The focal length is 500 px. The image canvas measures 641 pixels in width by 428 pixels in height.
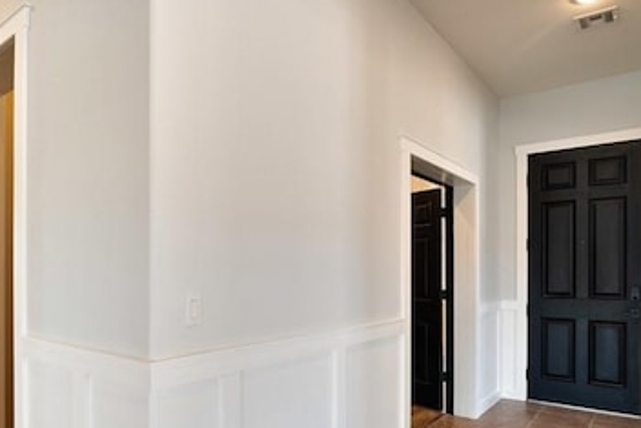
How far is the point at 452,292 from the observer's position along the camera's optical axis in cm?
456

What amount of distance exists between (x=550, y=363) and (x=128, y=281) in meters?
4.47

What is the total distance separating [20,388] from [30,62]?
57.2 inches

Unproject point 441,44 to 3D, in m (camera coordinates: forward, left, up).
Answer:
(3.95, -0.83, 1.19)

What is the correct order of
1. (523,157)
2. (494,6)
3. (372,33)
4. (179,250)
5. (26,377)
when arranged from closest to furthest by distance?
1. (179,250)
2. (26,377)
3. (372,33)
4. (494,6)
5. (523,157)

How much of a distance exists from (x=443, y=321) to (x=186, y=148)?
137 inches

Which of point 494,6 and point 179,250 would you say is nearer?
point 179,250

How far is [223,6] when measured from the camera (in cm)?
195

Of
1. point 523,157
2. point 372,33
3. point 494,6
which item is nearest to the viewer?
point 372,33

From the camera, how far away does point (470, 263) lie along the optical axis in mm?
4491

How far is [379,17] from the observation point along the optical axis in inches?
121

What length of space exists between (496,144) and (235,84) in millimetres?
3816

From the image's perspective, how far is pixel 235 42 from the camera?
199 centimetres

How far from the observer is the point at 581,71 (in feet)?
15.8

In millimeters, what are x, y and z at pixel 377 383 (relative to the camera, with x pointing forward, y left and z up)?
(2783, -311, -960)

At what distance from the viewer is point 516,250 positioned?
515 cm

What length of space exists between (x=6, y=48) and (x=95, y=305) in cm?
149

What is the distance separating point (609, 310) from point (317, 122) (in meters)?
3.66

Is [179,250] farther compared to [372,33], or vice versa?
[372,33]

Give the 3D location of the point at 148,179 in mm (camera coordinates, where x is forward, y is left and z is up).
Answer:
(1583, 563, 109)

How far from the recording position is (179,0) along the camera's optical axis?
176 centimetres

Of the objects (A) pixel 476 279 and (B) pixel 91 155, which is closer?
(B) pixel 91 155

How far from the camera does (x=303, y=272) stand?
7.33 ft
